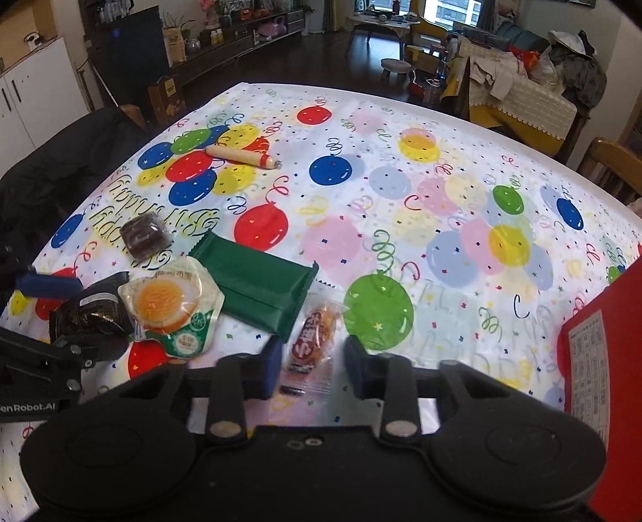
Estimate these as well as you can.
<question>whats closer to the camera pixel column 376, row 55 or pixel column 118, row 153</question>
<answer>pixel column 118, row 153</answer>
<question>Estimate the camera's range to pixel column 411, row 192.</question>
<answer>0.24 meters</answer>
<question>need distance pixel column 229, row 323 to pixel column 376, row 55</question>
<answer>3.56 meters</answer>
